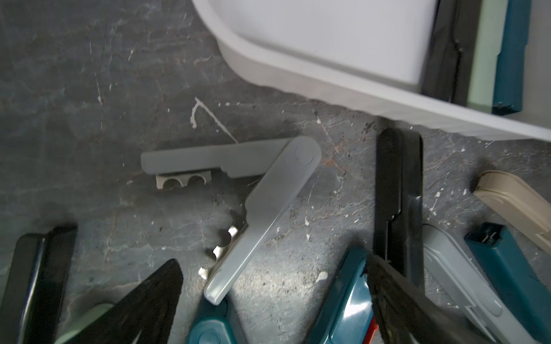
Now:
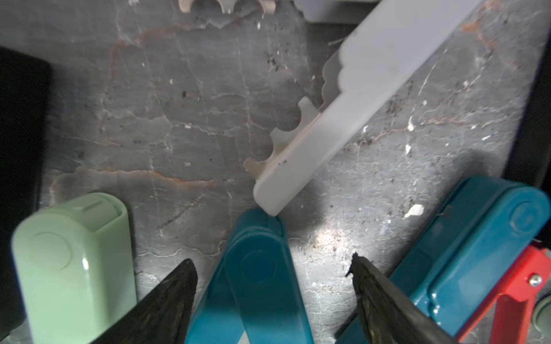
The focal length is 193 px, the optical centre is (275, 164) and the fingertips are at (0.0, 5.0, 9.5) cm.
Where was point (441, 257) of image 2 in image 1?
[333, 313]
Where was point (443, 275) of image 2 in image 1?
[335, 324]
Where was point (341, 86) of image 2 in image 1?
[247, 222]
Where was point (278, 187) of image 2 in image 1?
[219, 286]
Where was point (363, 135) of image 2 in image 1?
[277, 233]
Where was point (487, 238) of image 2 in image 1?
[355, 294]
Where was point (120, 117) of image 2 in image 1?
[119, 250]
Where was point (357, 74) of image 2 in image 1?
[255, 215]
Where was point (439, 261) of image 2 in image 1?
[332, 316]
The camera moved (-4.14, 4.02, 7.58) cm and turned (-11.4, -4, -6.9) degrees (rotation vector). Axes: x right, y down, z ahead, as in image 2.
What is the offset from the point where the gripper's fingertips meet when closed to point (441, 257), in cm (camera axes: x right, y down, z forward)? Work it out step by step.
Same point in image 1: (333, 313)
Lens distortion: small
Without the rotation = (333, 313) rotated by (11.4, 4, 6.9) degrees = (325, 267)
Parallax in x = 325 - 441 = -116 px
Pixels from centre = 325 - 275 = 50 px
Depth = (focal length · move right - pixels from centre · move ahead) / parallax = (193 · (-4.14) - 50 · 7.58) / (-116) = (-799.02 - 379) / (-116) = -1178.02 / (-116) = 10.2 cm
Right of the camera ≈ 8.8 cm
Down from the camera ≈ 4.6 cm
From the fingertips = (right, down, depth) - fingertips = (8.8, 4.6, 10.2) - (0.0, 5.0, 9.5) = (8.8, -0.4, 0.7) cm
Would the fingertips close on that exact spot? no
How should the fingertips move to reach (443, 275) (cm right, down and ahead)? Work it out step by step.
Same point in image 1: (335, 324)
Lens distortion: small
Without the rotation = (335, 324) rotated by (11.4, 4, 6.9) degrees = (326, 276)
Parallax in x = 326 - 443 = -117 px
Pixels from centre = 326 - 275 = 51 px
Depth = (focal length · move right - pixels from centre · move ahead) / parallax = (193 · (-4.14) - 51 · 7.58) / (-117) = (-799.02 - 386.58) / (-117) = -1185.6 / (-117) = 10.1 cm
Right of the camera ≈ 8.8 cm
Down from the camera ≈ 5.4 cm
From the fingertips = (right, down, depth) - fingertips = (8.8, 5.4, 10.1) - (0.0, 5.0, 9.5) = (8.8, 0.4, 0.6) cm
Would the fingertips close on that exact spot? no
